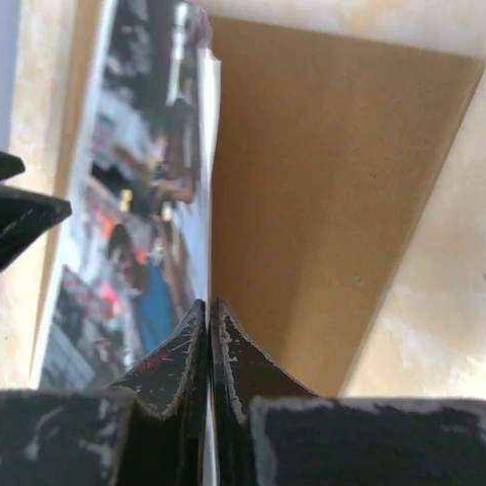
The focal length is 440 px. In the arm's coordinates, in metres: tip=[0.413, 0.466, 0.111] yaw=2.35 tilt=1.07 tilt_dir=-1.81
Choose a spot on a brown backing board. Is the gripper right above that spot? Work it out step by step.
Brown backing board: pixel (343, 106)
Going straight down, the gripper lands at: (334, 285)
Error right in the image ≈ 0.006 m
Error up in the image ≈ 0.083 m
Image right, in the arm's axes = (cos(yaw), sin(yaw)) = (cos(2.35), sin(2.35)) = (-0.703, 0.711)
Image up, in the arm's axes = (-sin(yaw), cos(yaw)) = (-0.711, -0.703)
Move = error right × image right + error up × image up = 0.006 × (-0.703, 0.711) + 0.083 × (-0.711, -0.703) = (-0.063, -0.054) m
Target = tip + move = (0.413, 0.466) + (-0.063, -0.054) = (0.350, 0.412) m
Length of the move = √((-0.063)² + (-0.054)²) = 0.083 m
Lined up (within 0.02 m)? 0.083 ≥ 0.02, so no
